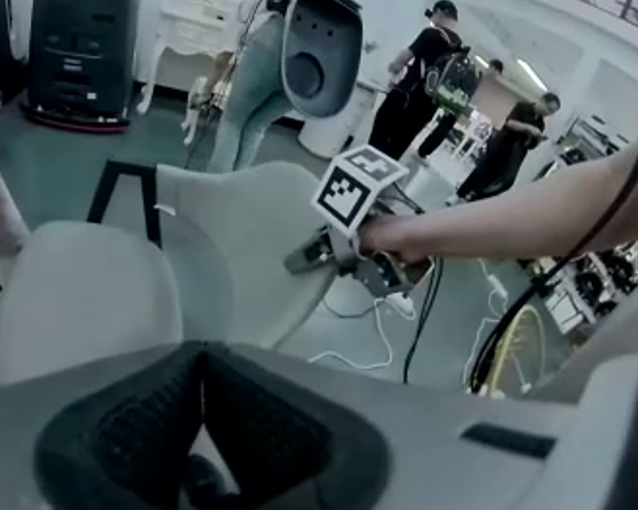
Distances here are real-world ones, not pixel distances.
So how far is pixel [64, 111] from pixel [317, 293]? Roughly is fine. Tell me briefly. Around 173 centimetres, point to point.
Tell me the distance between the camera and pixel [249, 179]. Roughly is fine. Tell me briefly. Close to 53 centimetres.
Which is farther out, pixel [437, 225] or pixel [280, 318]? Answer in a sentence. Pixel [280, 318] is farther.
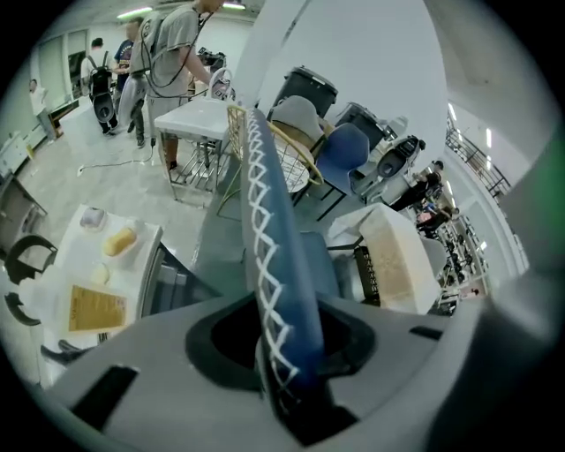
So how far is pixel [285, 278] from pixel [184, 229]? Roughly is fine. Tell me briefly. Around 125 centimetres, point to point.
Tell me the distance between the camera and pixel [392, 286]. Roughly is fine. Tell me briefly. Close to 47 centimetres.
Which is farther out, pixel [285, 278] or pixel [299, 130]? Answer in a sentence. Pixel [299, 130] is farther.
